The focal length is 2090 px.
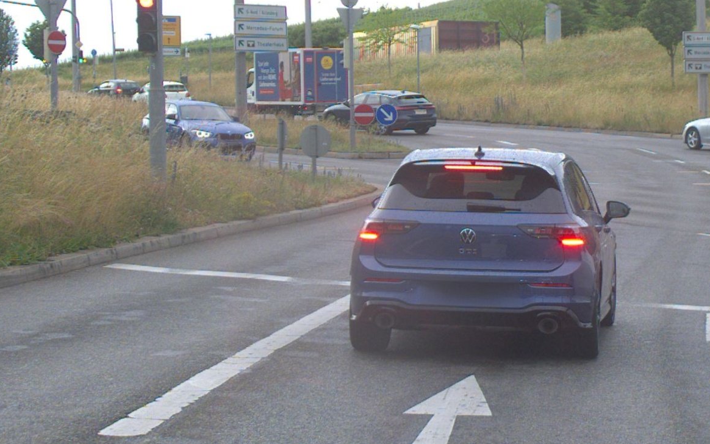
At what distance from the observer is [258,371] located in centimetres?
1366

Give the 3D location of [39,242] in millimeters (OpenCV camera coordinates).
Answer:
(-3226, 208, 21488)

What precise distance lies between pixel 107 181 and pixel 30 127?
7.68 feet

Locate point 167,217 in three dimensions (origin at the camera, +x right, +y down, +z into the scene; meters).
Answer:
(-2.28, -0.06, 25.53)

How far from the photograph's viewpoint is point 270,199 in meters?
29.4

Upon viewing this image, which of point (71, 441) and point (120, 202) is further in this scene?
point (120, 202)

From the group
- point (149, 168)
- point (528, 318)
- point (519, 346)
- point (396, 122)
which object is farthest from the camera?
point (396, 122)

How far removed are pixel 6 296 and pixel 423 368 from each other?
5.82 meters

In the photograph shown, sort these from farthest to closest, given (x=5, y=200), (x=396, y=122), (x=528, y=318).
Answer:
(x=396, y=122), (x=5, y=200), (x=528, y=318)

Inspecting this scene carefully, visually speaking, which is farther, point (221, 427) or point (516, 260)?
point (516, 260)

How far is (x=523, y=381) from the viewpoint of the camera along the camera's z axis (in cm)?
1337

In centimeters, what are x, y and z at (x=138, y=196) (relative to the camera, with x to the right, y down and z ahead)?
(-251, -30, 2437)

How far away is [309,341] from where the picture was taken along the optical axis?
1546 cm

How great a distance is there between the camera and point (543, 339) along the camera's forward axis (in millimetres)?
14049

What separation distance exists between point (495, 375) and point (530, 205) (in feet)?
3.96

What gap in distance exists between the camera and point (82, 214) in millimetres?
21297

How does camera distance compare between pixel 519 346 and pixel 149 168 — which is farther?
pixel 149 168

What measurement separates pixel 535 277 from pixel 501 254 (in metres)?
0.28

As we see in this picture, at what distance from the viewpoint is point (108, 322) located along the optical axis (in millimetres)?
16703

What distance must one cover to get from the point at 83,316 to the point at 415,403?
549 cm

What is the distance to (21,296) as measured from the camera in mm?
18683

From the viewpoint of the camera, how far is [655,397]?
41.2ft

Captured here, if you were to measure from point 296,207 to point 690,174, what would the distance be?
17.9m
